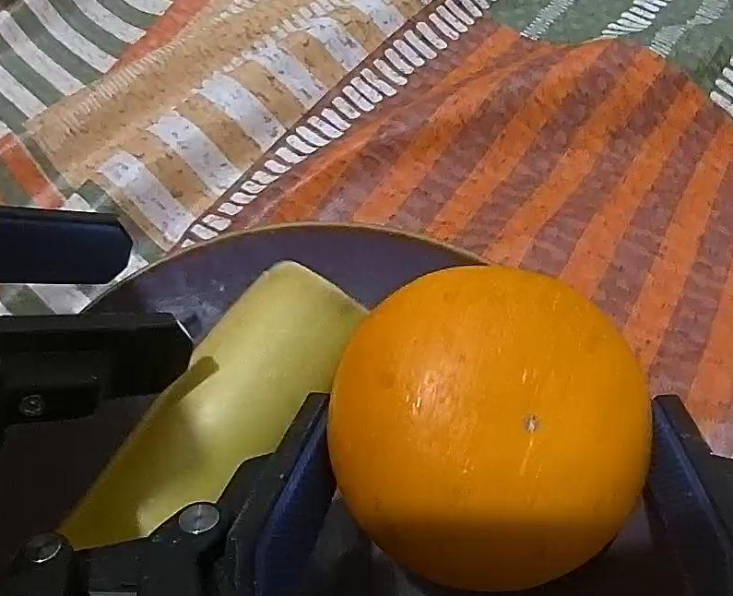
**Between the spot at (597, 195) and the spot at (663, 324), which is nearer the lens? Tell me briefly.**
Pretty sure it's the spot at (663, 324).

**Between the spot at (680, 235) and the spot at (477, 542), which is nearer the lens? Tell me briefly.**
Pretty sure it's the spot at (477, 542).

**Between the spot at (437, 217) and the spot at (65, 110), which is nearer the lens? Tell me briefly.**
Pretty sure it's the spot at (437, 217).

**How far does the spot at (183, 214) lie from the point of view of this shot? Roughly is fine. Tell me briefly.**
203 mm, roughly.

**Can you estimate how far the spot at (183, 214) is from the spot at (680, 235)? Roughly is fine. Tell me briefly.**
Approximately 174 mm.

**Roughly how far is the spot at (477, 542) from the spot at (437, 217) in the actual scene? Roughly is fine. Tell me briefly.**
Around 122 mm, point to point.

**The spot at (597, 195) is how far from the spot at (65, 110)? Roughly is fine. Tell me briefly.**
240 mm or so.

